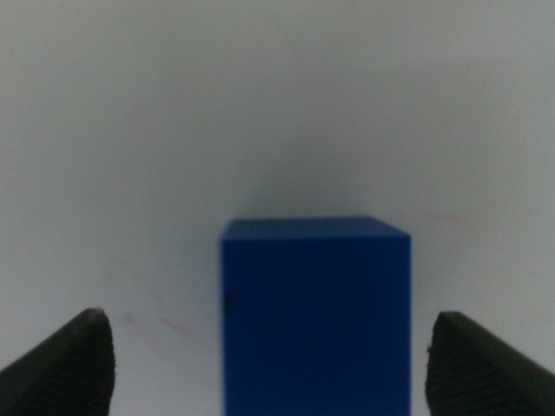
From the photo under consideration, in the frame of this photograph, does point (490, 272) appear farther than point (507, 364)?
Yes

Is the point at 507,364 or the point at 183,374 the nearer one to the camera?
the point at 507,364

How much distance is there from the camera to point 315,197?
18.1cm

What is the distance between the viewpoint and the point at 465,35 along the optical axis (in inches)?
7.19

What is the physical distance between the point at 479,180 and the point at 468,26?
0.05 metres

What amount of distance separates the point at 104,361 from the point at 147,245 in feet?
0.25

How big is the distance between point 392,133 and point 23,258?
137mm

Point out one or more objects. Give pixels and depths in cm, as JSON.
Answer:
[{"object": "blue cube", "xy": [315, 312], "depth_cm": 13.7}]

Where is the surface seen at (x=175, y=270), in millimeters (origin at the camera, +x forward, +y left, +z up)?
(184, 36, -22)

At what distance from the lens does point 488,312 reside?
189 millimetres

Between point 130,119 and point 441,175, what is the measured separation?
0.11 meters

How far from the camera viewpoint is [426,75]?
0.18m

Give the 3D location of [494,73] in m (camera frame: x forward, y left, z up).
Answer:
(0.184, -0.074, 0.046)

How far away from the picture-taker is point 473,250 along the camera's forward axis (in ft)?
0.61

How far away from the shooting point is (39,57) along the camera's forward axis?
0.584 ft

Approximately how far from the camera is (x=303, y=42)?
0.587ft

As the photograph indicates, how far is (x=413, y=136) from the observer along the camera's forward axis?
18.3 cm
